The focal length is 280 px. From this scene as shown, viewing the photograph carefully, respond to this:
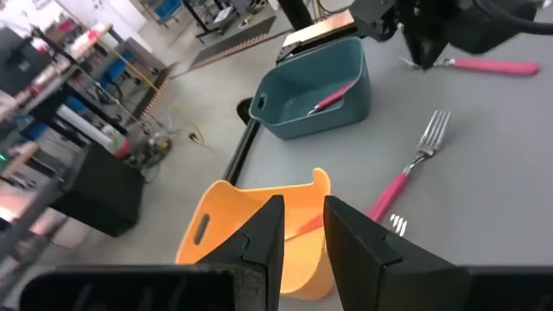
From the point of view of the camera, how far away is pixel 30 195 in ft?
10.044

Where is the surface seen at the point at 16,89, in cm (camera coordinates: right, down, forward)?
(-215.8, -56.5, 228.1)

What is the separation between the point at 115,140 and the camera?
3.183 meters

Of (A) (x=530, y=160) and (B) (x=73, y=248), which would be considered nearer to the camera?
(A) (x=530, y=160)

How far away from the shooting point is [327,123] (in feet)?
1.508

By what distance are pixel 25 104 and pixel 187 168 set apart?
205.9 centimetres

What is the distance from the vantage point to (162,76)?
14.654 feet

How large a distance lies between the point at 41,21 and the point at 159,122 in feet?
7.691

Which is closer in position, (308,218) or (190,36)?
(308,218)

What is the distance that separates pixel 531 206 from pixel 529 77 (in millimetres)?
180

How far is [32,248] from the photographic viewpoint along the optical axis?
2418 mm

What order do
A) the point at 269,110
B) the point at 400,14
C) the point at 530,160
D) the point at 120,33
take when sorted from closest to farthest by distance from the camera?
1. the point at 400,14
2. the point at 530,160
3. the point at 269,110
4. the point at 120,33

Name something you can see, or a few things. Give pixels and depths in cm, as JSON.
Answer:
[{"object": "orange bin", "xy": [304, 258], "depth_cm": 35.3}, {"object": "pink-handled fork", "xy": [333, 95], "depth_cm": 51.5}]

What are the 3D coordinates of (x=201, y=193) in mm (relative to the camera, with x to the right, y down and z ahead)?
(-561, 261, 2037)

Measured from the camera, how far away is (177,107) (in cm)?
337.9

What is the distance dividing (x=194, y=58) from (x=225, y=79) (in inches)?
55.96

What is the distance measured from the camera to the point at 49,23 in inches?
151.32

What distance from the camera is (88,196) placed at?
1.962 metres
